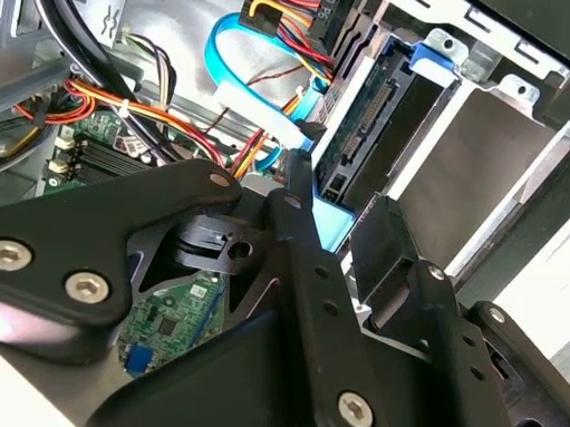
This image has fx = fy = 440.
Need to know the nearer one: point (165, 130) or the blue rail near (330, 232).
(1) point (165, 130)
(2) the blue rail near (330, 232)
=> (2)
From where this photo was taken, how far away is point (477, 206)?
(1) 38 cm
(2) 23 cm
=> (2)
Tell me how far into the scene point (64, 384) sits, measured from the camera.
(1) 6 cm
(2) 30 cm
(3) 3 cm
(4) 14 cm
=> (1)
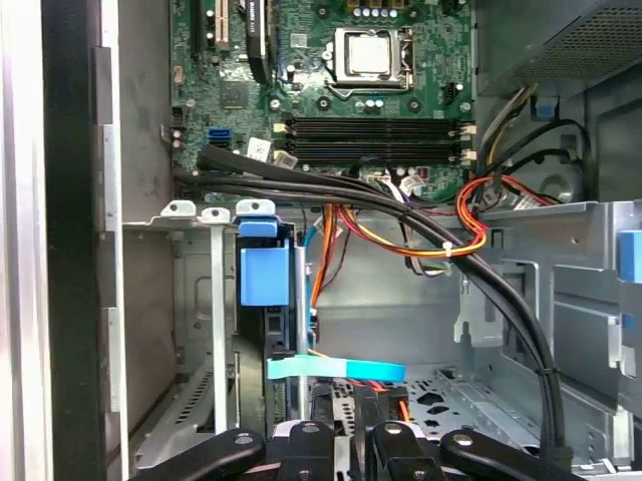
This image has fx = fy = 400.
Need to know the nearer one: point (567, 209) or point (161, 263).
(1) point (161, 263)
(2) point (567, 209)
=> (2)
From where this photo was taken, how far away is point (148, 15)?
(1) 26 cm
(2) 13 cm
=> (1)
Tell me how far into the scene point (518, 327) sits, measured from the camera.
(1) 16 cm
(2) 11 cm
(3) 22 cm
=> (3)
